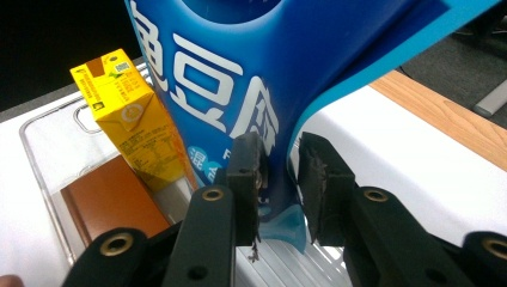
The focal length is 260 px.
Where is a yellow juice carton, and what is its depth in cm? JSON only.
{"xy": [130, 116], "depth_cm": 17.4}
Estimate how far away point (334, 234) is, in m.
0.080
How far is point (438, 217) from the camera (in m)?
0.228
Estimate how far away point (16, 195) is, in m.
0.253
